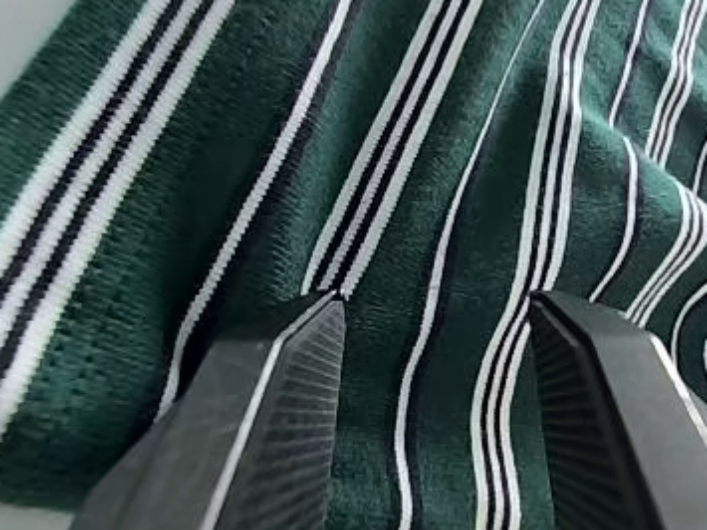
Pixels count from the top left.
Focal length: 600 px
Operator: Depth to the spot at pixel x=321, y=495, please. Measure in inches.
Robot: That's 3.3 inches.
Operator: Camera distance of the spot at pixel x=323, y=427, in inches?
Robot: That's 3.3 inches.
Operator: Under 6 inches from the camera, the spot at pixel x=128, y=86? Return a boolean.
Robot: True
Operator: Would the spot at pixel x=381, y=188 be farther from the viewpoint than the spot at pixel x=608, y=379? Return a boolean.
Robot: True
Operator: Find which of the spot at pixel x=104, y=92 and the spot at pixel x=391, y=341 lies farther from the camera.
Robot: The spot at pixel x=391, y=341, it's more distant.
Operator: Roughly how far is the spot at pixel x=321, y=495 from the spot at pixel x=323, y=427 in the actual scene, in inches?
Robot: The distance is about 0.4 inches.
